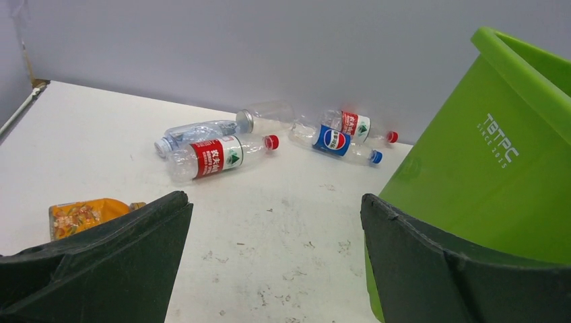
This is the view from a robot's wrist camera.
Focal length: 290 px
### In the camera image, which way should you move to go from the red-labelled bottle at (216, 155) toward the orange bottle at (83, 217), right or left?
left

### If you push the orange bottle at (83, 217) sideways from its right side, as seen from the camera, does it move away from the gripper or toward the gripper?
away from the gripper

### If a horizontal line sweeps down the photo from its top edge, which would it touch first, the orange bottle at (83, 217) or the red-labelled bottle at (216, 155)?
the red-labelled bottle

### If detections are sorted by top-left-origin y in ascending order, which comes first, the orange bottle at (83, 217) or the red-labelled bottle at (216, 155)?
the red-labelled bottle

